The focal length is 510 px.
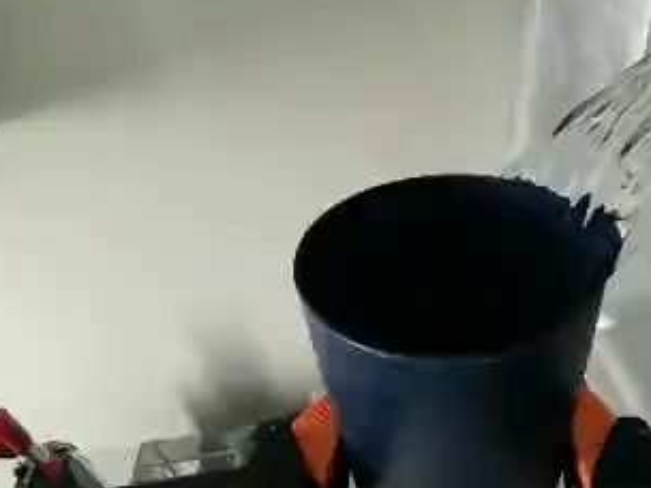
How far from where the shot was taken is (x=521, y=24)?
41.5 cm

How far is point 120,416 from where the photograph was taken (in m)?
0.719

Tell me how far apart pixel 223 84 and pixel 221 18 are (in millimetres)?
49

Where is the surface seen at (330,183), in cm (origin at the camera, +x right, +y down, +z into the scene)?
(0.8, -5.7, 51.1)

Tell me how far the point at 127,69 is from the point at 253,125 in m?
0.096

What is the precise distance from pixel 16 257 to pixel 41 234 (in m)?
0.041

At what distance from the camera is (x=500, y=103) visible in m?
0.460

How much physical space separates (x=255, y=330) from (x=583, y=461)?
1.734 feet

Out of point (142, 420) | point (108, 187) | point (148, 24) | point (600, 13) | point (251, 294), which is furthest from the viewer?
point (142, 420)

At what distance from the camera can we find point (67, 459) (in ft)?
2.035

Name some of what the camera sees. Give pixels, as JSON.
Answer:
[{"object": "tilted dark blue cup", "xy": [459, 461]}]

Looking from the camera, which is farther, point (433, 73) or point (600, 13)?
point (433, 73)

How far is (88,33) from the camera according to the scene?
44.2cm

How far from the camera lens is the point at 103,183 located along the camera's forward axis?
51.6 cm

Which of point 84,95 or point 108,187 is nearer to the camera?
point 84,95

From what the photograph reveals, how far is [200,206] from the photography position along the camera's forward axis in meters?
0.529

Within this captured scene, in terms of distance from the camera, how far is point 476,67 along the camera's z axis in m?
0.442

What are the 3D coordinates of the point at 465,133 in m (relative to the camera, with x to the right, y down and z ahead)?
(0.131, -0.104, 0.479)
